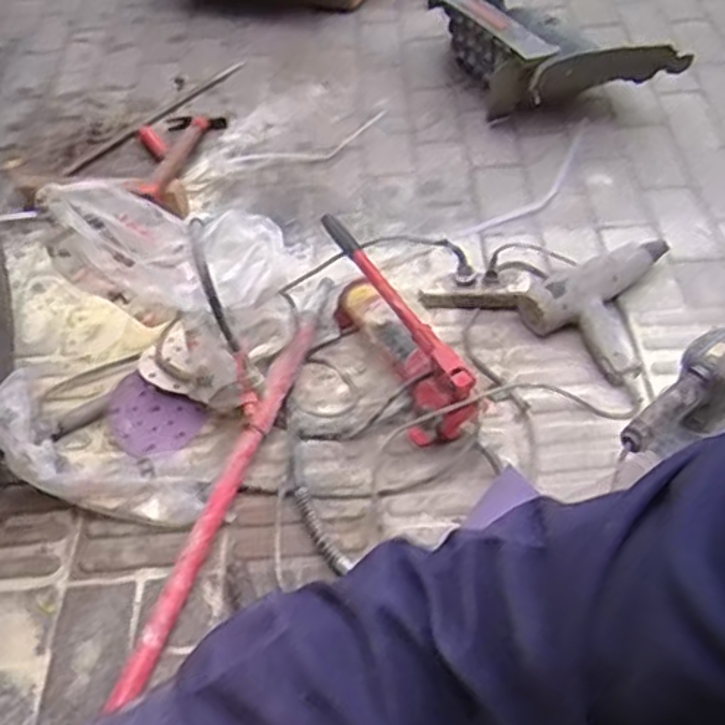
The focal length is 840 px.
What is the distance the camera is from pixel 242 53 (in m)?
1.849

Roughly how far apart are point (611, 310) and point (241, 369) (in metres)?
0.552

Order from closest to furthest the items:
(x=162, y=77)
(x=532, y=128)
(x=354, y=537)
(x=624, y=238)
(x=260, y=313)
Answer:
1. (x=354, y=537)
2. (x=260, y=313)
3. (x=624, y=238)
4. (x=532, y=128)
5. (x=162, y=77)

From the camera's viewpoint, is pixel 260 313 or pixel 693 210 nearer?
pixel 260 313

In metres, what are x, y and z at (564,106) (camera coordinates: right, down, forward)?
(0.411, -0.521, 1.685)

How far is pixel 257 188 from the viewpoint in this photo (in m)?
1.588

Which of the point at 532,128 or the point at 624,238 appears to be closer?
the point at 624,238

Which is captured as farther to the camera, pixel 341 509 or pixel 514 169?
pixel 514 169

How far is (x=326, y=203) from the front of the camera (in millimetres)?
1532

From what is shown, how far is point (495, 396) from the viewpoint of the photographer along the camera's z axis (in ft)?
3.916

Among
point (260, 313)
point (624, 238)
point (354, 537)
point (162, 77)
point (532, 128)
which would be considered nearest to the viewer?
point (354, 537)

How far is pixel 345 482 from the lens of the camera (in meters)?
1.125

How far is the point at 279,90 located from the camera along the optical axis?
182.3 cm

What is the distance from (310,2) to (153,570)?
1389mm

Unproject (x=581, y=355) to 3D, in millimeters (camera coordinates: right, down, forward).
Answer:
(317, -10, 1206)

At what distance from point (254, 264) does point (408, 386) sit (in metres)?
0.272

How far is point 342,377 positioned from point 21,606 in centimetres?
52.9

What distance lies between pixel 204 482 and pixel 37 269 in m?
0.598

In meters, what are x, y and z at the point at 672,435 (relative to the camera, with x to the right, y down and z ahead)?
(0.384, 0.090, 1.032)

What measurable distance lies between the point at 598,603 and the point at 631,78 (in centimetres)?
143.2

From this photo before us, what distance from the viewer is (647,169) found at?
1.475 meters

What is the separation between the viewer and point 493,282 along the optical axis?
4.251 feet

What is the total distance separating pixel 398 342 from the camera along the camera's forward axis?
1.176 m
